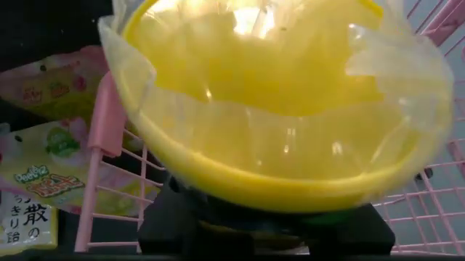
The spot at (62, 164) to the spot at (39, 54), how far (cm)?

13.5 cm

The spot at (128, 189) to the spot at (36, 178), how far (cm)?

10.3 cm

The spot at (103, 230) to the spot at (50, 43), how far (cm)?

29.1 cm

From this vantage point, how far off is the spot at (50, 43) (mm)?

271 mm

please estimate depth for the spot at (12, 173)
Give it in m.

0.277 m

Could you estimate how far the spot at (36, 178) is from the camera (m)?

0.275 m

